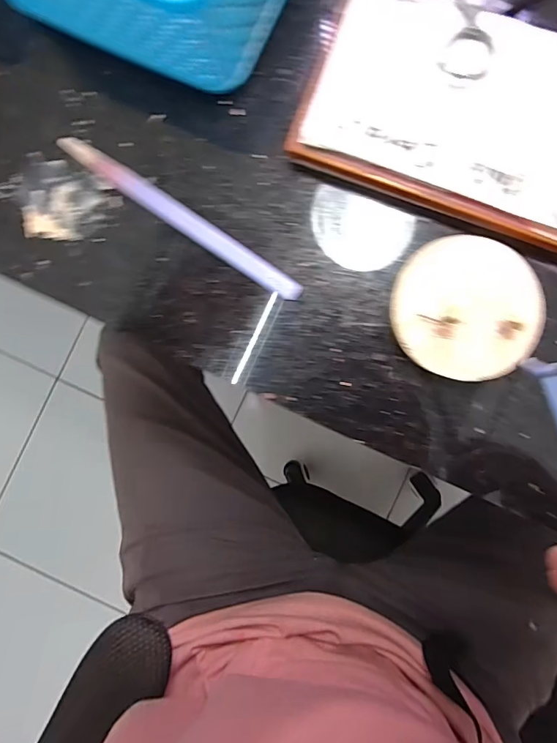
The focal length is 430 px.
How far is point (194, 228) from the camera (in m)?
0.217
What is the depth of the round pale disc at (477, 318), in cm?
21.2
